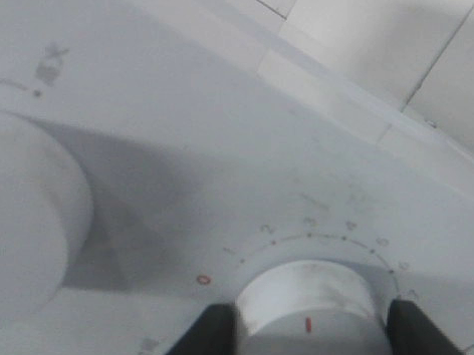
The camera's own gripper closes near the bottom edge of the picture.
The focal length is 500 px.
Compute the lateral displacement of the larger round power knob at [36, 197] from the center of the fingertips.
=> Left by 1.8 inches
